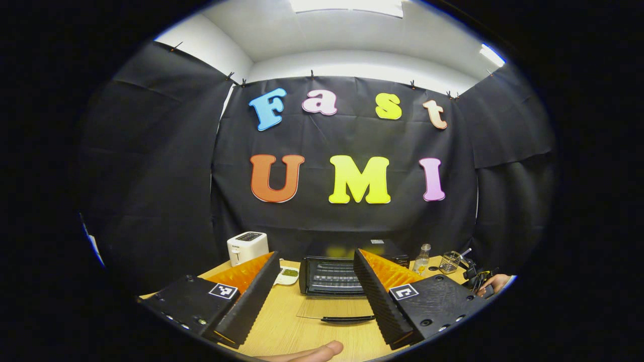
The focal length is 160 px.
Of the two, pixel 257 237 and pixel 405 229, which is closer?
pixel 257 237

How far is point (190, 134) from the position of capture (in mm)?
618

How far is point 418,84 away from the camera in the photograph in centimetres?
75.5

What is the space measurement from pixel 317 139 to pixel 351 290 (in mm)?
827

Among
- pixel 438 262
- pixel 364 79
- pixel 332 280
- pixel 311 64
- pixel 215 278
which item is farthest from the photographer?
pixel 311 64

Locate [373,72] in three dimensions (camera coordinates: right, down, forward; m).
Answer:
(0.420, -1.007, 0.926)

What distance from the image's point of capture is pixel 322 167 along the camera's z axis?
2.807 ft

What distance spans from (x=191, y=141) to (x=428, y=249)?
1.22 m

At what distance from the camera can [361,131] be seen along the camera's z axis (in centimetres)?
85.9

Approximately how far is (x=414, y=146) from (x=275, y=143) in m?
0.80

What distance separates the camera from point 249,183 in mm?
833

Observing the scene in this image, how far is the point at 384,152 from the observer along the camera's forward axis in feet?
2.75

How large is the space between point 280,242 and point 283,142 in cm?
62.6

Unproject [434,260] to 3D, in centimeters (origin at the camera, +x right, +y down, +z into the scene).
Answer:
(60.1, 45.3, 58.8)

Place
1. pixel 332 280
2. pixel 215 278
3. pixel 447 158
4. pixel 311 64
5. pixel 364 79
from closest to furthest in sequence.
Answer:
pixel 215 278, pixel 332 280, pixel 447 158, pixel 364 79, pixel 311 64

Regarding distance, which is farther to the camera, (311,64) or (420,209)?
(311,64)

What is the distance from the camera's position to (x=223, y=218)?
2.597ft

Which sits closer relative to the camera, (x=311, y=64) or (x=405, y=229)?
(x=405, y=229)

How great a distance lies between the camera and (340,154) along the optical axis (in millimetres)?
859

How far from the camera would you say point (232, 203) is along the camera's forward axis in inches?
30.84

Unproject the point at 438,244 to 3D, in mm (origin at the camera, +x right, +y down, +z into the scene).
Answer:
(742, 430, 731)

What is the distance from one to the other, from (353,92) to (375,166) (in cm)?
58.0

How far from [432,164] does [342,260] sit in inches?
31.26
